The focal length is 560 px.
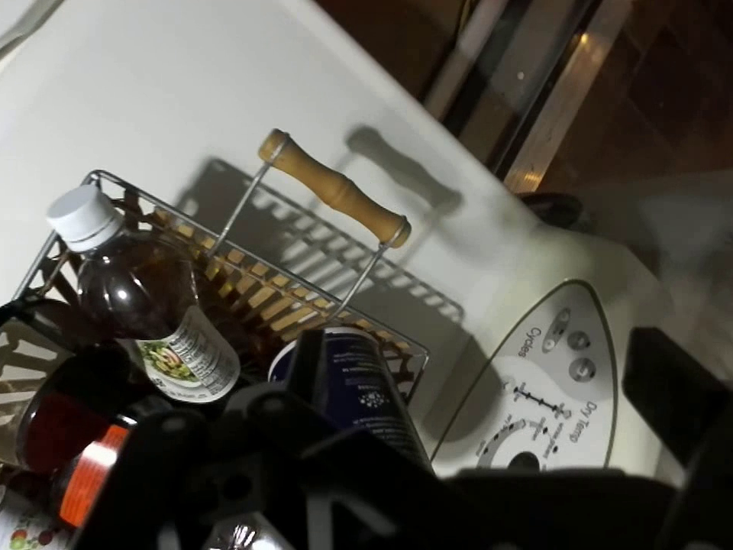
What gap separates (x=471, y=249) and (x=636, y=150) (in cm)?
147.6

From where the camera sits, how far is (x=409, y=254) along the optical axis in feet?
1.715

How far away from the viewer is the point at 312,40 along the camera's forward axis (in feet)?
1.536

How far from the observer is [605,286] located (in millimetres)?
507

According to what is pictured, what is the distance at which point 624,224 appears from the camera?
0.951 m

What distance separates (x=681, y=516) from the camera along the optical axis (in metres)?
0.075

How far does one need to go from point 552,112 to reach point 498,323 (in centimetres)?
124.6

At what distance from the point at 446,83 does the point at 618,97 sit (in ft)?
1.841

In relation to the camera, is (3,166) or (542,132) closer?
(3,166)

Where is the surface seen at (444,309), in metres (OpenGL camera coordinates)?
(0.076, -0.034, -0.542)

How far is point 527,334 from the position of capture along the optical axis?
524 millimetres

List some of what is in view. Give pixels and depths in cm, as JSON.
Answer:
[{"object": "rounded control panel", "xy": [538, 383], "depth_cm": 49.5}]

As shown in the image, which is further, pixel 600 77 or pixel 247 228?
pixel 600 77

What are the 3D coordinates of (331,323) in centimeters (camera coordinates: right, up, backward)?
(-2.4, -3.4, -39.3)

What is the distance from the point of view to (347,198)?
0.347 meters

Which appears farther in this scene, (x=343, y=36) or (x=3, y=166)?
(x=343, y=36)

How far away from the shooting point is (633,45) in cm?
172.5

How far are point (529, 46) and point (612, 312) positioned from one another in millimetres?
1285
